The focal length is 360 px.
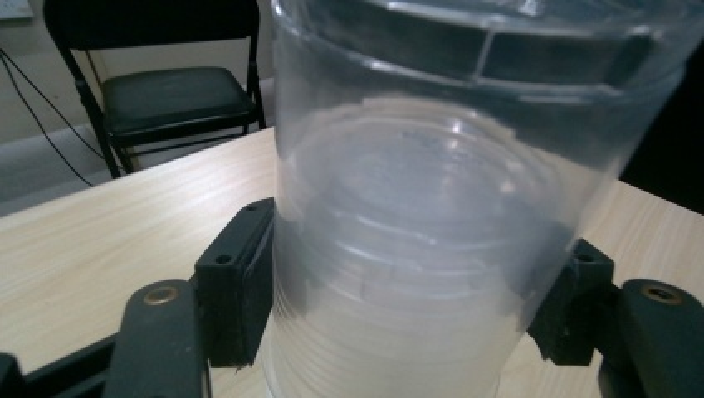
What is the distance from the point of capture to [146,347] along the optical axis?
53 millimetres

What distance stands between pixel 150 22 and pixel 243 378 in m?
0.82

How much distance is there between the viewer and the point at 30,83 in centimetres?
99.6

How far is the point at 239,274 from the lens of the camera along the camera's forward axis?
0.07 metres

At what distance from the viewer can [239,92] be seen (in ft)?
3.47

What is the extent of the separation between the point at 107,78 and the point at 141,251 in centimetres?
112.0

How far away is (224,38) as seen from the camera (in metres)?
0.88

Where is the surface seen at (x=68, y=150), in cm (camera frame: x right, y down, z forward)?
(-89.3, -15.3, 112.9)

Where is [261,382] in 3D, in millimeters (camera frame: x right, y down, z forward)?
(-52, 107, 208)

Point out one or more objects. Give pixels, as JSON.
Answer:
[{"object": "cups", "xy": [432, 166]}]

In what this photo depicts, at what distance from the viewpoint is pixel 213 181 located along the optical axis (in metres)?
0.35

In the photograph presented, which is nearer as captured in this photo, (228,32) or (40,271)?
(40,271)

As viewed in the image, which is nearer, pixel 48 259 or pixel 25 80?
pixel 48 259

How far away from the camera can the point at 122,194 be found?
327mm

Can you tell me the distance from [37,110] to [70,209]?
3.370ft

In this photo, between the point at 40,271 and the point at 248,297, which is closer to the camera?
the point at 248,297

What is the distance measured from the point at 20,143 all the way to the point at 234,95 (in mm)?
651

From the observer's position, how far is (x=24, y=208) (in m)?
1.11
